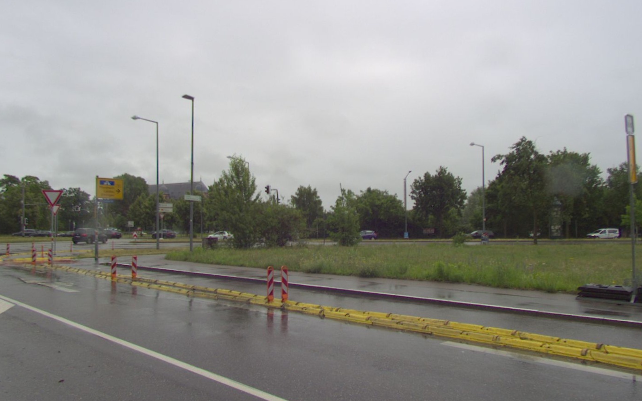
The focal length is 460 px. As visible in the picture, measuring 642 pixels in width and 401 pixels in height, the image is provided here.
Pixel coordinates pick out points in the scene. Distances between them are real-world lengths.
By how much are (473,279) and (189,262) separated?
1335cm

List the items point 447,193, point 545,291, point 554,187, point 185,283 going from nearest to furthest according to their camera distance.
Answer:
point 545,291, point 185,283, point 554,187, point 447,193

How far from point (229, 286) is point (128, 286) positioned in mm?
2897

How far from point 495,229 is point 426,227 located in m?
12.6

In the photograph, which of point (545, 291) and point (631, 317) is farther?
point (545, 291)

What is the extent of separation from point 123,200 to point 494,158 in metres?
37.5

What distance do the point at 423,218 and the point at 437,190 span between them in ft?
19.7

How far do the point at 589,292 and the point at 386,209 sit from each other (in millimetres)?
60040

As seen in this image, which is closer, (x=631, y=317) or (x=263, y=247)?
(x=631, y=317)

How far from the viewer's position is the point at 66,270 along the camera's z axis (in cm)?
1824

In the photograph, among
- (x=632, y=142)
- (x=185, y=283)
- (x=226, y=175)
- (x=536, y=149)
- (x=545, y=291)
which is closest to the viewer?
(x=632, y=142)

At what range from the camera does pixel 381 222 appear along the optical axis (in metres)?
78.0

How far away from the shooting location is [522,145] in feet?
155

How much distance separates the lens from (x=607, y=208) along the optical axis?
75.0m

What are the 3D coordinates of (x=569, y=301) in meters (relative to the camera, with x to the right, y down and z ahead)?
(5.01, 1.99, 9.62)

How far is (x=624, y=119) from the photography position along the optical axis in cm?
900

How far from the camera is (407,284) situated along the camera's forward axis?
12286mm

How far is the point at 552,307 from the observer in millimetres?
10427

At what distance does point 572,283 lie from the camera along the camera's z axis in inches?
448

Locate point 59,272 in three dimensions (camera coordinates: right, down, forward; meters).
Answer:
(-10.17, 2.72, 17.27)

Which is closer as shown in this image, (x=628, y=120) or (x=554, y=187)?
(x=628, y=120)

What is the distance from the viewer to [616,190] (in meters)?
74.7

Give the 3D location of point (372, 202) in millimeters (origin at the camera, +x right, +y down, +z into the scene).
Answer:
(7680, 305, 70657)
